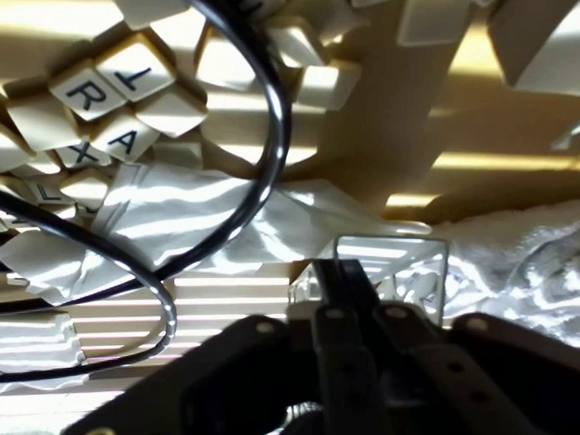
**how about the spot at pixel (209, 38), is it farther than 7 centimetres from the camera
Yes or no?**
Yes

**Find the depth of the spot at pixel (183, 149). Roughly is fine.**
Roughly 19 centimetres

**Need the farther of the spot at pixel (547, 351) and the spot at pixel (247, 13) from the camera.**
The spot at pixel (247, 13)

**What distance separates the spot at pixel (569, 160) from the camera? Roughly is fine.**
Roughly 24 centimetres

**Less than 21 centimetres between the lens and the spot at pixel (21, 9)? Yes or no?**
Yes

